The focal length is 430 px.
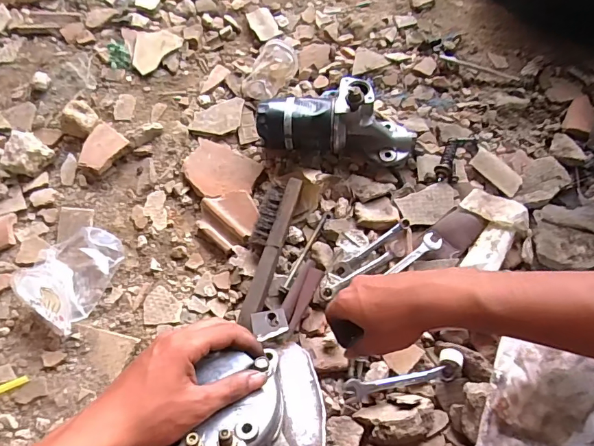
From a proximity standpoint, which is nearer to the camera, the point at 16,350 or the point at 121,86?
the point at 16,350

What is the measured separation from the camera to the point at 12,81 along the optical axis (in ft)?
2.315

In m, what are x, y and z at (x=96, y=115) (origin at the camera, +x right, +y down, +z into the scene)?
(-0.311, -0.166, 0.662)

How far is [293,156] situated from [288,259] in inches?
6.80

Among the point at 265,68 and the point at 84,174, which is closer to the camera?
the point at 84,174

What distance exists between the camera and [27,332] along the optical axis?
1.780ft

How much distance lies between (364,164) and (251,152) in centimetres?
17.9

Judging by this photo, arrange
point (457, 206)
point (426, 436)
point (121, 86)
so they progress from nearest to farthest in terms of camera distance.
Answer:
point (426, 436) < point (457, 206) < point (121, 86)

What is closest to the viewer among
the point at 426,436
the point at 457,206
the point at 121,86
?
the point at 426,436

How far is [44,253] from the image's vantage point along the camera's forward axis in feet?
1.838

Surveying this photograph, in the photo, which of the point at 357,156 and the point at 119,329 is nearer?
the point at 119,329

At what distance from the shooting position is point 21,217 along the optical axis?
0.605 metres

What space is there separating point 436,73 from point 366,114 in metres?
0.215

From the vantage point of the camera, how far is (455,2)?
81.0cm

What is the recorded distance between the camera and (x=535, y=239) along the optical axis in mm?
602

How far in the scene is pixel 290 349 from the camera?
1.471ft

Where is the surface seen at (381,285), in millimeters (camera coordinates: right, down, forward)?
(75, 56, 382)

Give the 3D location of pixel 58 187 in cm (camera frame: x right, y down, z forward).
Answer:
(-34.8, -5.2, 62.4)

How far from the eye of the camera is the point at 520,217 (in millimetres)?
600

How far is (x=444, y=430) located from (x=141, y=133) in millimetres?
585

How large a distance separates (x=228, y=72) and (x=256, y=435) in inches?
23.26

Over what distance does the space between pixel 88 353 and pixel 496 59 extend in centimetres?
80.2

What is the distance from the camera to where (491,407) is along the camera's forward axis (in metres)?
0.486
